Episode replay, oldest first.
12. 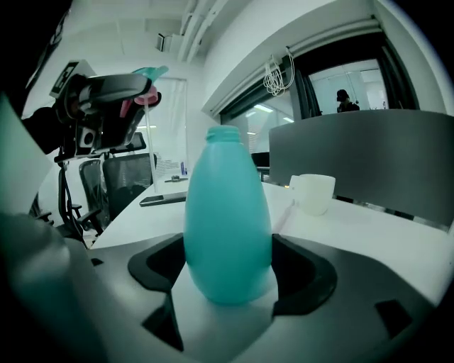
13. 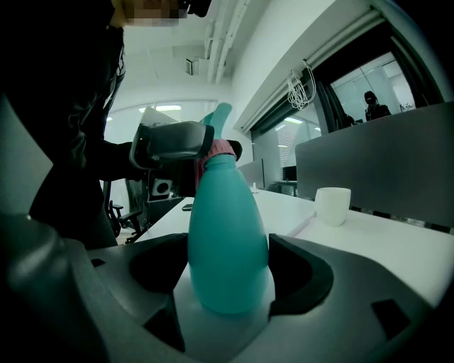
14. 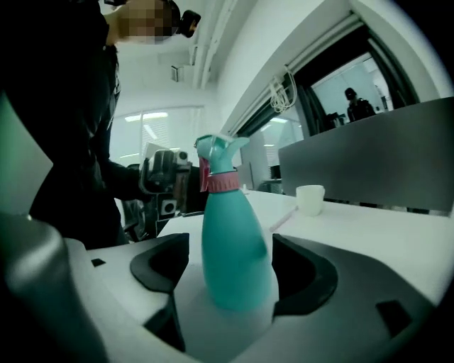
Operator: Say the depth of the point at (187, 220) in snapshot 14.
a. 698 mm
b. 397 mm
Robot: b.
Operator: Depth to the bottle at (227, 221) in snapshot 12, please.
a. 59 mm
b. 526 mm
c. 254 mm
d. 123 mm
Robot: a.
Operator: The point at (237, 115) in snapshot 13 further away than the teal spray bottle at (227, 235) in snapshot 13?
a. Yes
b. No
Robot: a.
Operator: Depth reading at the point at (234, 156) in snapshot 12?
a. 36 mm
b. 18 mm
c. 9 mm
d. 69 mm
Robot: d.
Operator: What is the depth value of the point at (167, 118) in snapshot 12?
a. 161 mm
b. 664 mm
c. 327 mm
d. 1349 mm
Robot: d.
